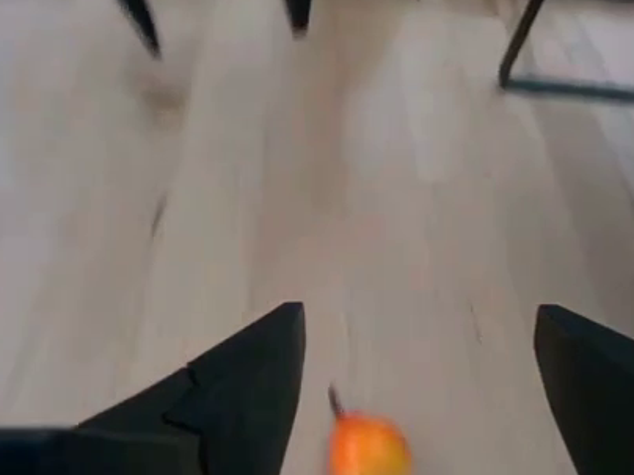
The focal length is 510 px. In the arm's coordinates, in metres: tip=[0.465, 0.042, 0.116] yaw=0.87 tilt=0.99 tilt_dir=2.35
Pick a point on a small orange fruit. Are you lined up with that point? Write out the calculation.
Small orange fruit: at (368, 455)
Where the gripper would land if it went straight down: (364, 447)
Error right in the image ≈ 0.002 m
Error up in the image ≈ -0.002 m
Image right, in the arm's axes = (cos(yaw), sin(yaw)) = (cos(0.87), sin(0.87)) = (0.645, 0.764)
Image up, in the arm's axes = (-sin(yaw), cos(yaw)) = (-0.764, 0.645)
Move = error right × image right + error up × image up = 0.002 × (0.645, 0.764) + (-0.002) × (-0.764, 0.645) = (0.003, 0.000) m
Target = tip + move = (0.465, 0.042) + (0.003, 0.000) = (0.468, 0.042) m
Distance to move = √(0.003² + 0.000²) = 0.003 m
Lined up (within 0.02 m)? 0.003 < 0.02, so yes
